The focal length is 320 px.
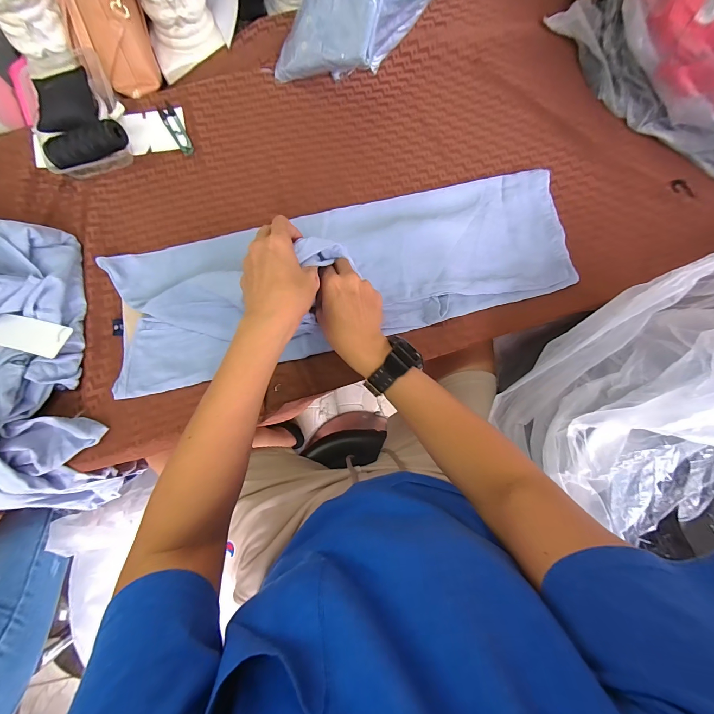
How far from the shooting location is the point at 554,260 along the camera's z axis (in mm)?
485

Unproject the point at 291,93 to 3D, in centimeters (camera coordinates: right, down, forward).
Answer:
(-10.9, -43.4, 53.5)

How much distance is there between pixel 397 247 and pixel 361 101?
0.28 metres

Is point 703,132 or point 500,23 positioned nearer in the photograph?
point 703,132

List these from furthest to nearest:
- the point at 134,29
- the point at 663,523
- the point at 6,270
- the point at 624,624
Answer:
the point at 134,29 → the point at 6,270 → the point at 663,523 → the point at 624,624

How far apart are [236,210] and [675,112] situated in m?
0.65

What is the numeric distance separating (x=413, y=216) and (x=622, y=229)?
325 mm

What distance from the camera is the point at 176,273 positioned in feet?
1.57

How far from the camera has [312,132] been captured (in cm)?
53.0

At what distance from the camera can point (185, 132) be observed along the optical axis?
1.712 feet

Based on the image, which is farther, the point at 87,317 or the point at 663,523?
the point at 87,317

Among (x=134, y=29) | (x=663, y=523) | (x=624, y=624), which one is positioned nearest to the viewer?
(x=624, y=624)

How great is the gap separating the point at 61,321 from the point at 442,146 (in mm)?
623

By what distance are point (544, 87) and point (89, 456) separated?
890mm

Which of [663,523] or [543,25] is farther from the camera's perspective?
[543,25]

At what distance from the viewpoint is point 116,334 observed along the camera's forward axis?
46.5 cm

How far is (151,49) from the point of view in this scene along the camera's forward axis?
536mm

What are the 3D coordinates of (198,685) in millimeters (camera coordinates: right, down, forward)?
(-101, 210, 208)

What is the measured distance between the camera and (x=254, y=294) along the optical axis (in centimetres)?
31.2

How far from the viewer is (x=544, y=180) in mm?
501

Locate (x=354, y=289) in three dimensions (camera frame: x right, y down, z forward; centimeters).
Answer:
(-0.3, -7.6, 36.5)

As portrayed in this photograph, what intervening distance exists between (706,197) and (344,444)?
707mm

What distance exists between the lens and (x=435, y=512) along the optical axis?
1.102ft
